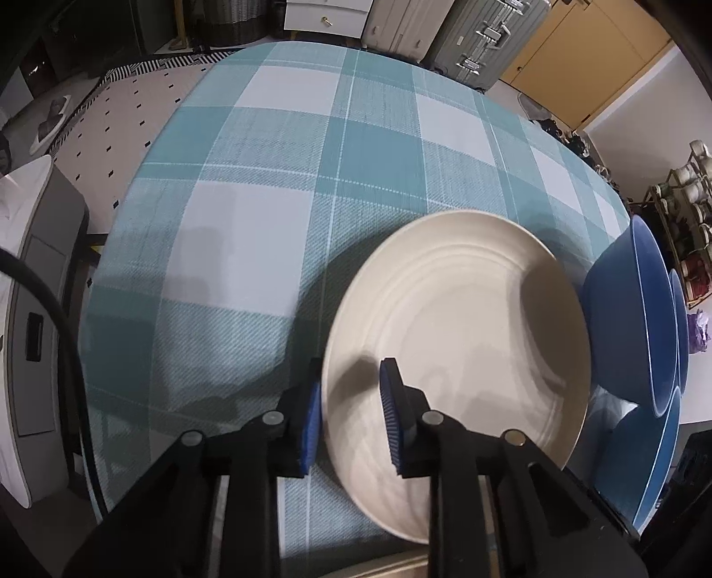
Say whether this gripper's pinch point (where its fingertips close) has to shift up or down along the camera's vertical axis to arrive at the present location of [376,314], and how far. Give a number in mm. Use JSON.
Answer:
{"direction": "up", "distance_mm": 26}

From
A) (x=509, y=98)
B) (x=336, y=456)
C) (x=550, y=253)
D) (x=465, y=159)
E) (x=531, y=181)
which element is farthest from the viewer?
(x=509, y=98)

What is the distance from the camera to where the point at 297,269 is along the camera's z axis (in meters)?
0.14

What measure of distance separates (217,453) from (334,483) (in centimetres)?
7.8

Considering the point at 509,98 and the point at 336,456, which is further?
the point at 509,98

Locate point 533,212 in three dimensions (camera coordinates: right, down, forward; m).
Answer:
(0.158, -0.074, 0.196)

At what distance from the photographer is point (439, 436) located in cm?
6.8

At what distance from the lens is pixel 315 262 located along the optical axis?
0.453ft

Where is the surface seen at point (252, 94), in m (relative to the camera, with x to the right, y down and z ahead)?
(-0.078, -0.155, 0.158)

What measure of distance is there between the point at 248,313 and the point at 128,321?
0.228ft

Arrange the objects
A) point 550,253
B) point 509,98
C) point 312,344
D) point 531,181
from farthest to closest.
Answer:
point 509,98
point 531,181
point 550,253
point 312,344

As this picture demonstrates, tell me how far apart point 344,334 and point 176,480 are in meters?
0.09

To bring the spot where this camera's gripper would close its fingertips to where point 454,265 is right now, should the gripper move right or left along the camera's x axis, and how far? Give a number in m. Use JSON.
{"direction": "right", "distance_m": 0.058}

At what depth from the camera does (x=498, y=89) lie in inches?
44.15

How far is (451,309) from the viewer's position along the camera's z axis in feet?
0.48

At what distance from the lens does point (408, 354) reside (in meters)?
0.14

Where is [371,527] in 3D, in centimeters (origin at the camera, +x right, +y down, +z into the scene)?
(1.0, 13.1, 11.3)

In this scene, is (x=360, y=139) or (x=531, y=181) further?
(x=531, y=181)

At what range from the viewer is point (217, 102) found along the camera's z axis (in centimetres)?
15.0

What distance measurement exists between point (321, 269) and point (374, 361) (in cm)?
5.3

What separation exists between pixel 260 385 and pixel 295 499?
2.49 inches

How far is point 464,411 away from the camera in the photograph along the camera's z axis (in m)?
0.13

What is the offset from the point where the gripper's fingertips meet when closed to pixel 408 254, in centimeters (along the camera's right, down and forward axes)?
(2.8, -5.6, 0.6)

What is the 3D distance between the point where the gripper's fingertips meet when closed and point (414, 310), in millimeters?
43

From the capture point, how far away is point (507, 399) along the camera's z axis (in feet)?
0.47

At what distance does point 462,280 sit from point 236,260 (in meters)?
0.12

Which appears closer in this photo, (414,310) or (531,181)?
(414,310)
